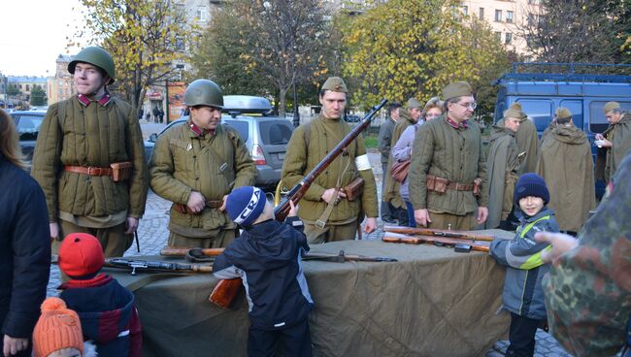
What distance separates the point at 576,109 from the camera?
11.7 meters

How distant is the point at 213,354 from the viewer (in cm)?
333

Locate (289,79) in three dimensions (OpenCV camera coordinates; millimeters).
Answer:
(-1145, -4429, 24578)

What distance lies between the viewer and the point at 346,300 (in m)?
3.56

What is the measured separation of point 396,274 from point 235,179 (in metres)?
1.44

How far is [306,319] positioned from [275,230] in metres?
0.57

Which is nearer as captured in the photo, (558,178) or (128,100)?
(558,178)

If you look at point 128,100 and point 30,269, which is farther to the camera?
point 128,100

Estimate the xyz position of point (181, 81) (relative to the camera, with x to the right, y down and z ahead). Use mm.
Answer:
(-5726, -4155, 23516)

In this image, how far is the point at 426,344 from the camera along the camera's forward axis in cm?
388

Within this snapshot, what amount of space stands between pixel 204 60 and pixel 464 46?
644 inches

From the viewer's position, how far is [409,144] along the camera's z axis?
7402mm

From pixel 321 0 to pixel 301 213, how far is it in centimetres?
2421

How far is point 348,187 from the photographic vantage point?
4504mm

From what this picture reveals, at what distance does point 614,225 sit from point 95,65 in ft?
10.9

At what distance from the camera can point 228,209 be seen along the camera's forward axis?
3.06m

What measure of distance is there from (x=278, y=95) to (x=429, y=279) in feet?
95.6

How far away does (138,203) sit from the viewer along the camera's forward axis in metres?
4.03

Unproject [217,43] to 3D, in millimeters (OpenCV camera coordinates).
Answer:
(-5585, -7752, 31609)

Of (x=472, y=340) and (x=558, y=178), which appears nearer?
(x=472, y=340)

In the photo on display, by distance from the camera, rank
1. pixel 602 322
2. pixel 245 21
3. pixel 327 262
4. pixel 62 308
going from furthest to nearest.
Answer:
pixel 245 21 > pixel 327 262 > pixel 62 308 > pixel 602 322

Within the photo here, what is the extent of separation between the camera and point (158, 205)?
36.8 ft

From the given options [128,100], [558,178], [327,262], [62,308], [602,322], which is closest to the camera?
[602,322]
